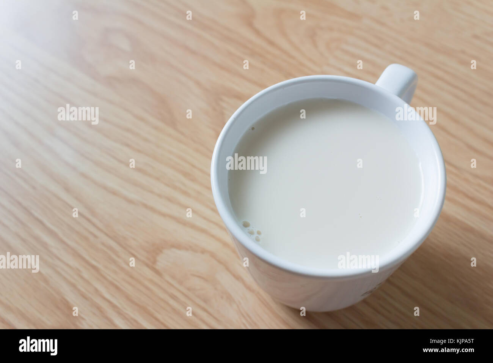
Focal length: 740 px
With the gripper opened to 6 cm, will the mug rim near column 309, row 270 fit between the fingers? No
How far should the jaws open to grab the mug handle near column 399, row 81? 1.4 cm
From the camera's point of view, is the mug rim near column 309, row 270 or the mug handle near column 399, row 81 farther away? The mug handle
